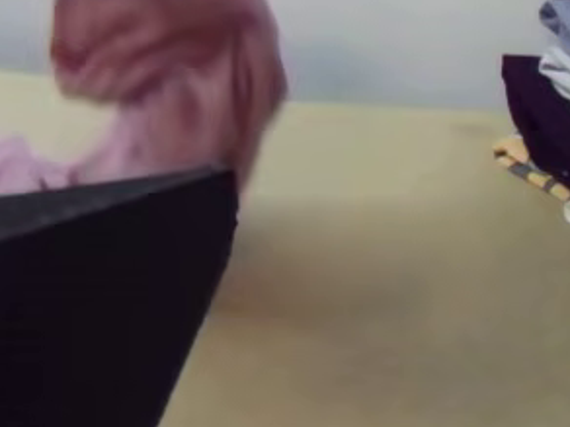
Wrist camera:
Input: From where this photo was taken, how far away is point [391, 112]?
(A) 27 cm
(B) 118 cm
(C) 56 cm
(D) 248 cm
Output: C
Input: Give me the range from the camera to point [453, 30].
(A) 60 cm
(B) 110 cm
(C) 202 cm
Output: A
Input: Point [453, 30] from point [391, 112], distance?
(A) 44 cm
(B) 18 cm
(C) 28 cm
(D) 12 cm
Output: D
Input: Which of point [10, 90] or point [352, 387] is the shorter distance from the camera?
(A) point [352, 387]
(B) point [10, 90]
Output: A
Input: Quick one: depth of point [563, 22]?
(A) 39 cm
(B) 23 cm
Output: A
Input: I'd like the distance from the camera to point [211, 49].
(A) 27 cm
(B) 37 cm
(C) 53 cm
Output: A
Input: Estimate how far from the lens point [75, 12] is.
(A) 26 cm
(B) 43 cm
Output: A
